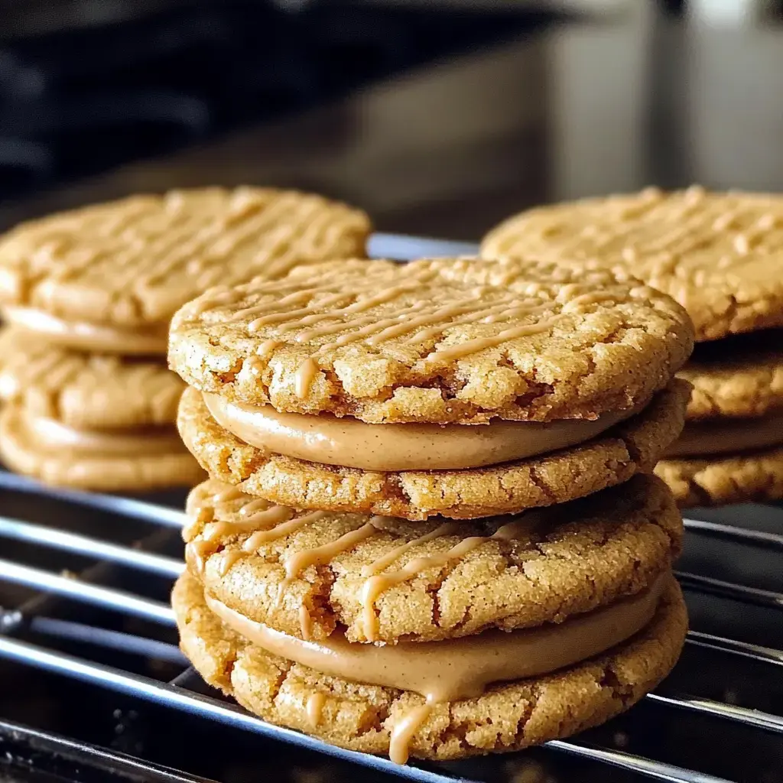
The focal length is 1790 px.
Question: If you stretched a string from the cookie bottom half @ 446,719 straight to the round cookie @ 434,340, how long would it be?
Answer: 54 mm

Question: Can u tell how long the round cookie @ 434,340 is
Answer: 75 mm

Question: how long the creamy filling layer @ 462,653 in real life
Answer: 60 mm

